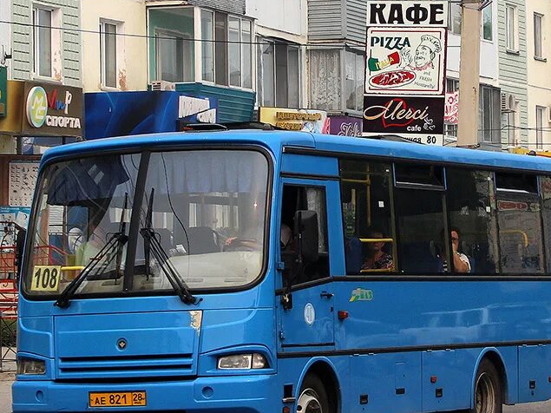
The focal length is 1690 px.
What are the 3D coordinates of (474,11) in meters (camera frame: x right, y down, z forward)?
(2.68, -2.63, 22.84)

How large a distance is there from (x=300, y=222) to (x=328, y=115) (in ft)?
96.3

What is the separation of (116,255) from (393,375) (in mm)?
2848

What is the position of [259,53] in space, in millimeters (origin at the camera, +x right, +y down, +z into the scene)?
(-395, -3671, 40469)

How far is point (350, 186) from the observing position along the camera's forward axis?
46.0 feet

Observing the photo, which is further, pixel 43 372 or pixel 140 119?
pixel 140 119

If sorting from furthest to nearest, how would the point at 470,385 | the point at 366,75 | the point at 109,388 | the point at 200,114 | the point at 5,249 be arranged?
1. the point at 200,114
2. the point at 5,249
3. the point at 366,75
4. the point at 470,385
5. the point at 109,388

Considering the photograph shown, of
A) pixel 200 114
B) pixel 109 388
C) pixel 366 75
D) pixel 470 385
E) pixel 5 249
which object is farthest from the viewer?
pixel 200 114

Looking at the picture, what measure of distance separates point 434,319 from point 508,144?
130 ft

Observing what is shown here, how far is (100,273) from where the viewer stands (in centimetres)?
1305

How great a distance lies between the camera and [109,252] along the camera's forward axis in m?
13.0

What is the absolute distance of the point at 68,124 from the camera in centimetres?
3177

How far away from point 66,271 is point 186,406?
1.61 meters

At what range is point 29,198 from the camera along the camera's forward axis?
109 ft

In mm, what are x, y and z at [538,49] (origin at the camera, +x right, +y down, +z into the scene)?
(8851, -5273, 56987)

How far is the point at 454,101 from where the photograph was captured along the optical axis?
42.0 metres

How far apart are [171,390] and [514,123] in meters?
43.3

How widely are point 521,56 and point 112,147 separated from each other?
43.0 meters

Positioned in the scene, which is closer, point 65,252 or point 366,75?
point 65,252

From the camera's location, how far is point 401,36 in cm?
2294

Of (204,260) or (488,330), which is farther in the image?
(488,330)

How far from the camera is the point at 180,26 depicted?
37.1 meters

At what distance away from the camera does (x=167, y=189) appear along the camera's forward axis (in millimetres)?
13122
